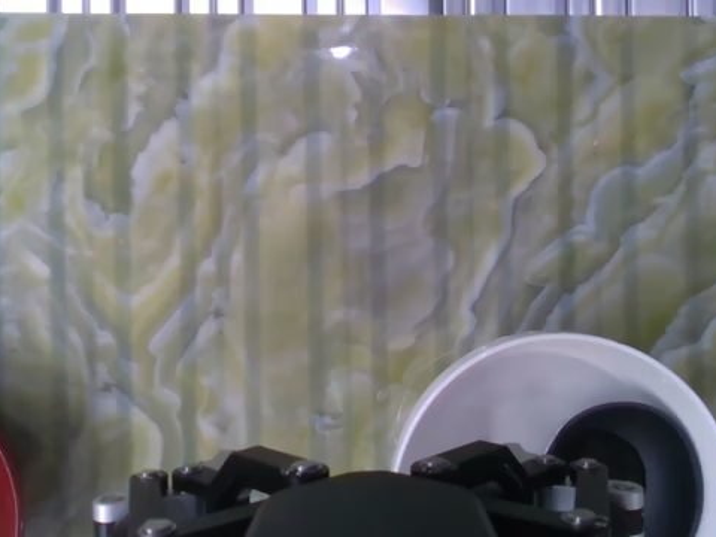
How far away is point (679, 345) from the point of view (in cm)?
42.2

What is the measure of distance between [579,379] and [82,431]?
30.8cm

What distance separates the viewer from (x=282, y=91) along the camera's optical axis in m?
0.43

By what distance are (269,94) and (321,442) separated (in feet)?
0.73

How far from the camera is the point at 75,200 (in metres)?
0.43

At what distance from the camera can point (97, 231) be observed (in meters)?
0.43

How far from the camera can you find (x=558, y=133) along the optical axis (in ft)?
1.39

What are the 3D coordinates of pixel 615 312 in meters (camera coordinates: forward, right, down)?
(0.423, 0.163, 0.028)

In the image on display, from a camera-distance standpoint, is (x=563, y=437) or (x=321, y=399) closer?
(x=563, y=437)

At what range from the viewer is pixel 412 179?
1.396 feet

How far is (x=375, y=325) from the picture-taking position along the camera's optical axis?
0.43 metres

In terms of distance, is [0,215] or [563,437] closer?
[563,437]

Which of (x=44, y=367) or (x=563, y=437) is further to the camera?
(x=44, y=367)

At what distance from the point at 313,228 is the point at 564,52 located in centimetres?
19.4

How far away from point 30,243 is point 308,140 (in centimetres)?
18.4

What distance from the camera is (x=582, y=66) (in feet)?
1.39

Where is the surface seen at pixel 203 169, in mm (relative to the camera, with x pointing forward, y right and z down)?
(428, -97, -62)

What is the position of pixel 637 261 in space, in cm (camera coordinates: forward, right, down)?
(42.2, 17.7, -0.4)

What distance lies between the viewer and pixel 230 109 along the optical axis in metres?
0.43

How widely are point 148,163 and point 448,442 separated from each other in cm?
25.4

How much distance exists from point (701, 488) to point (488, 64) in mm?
276
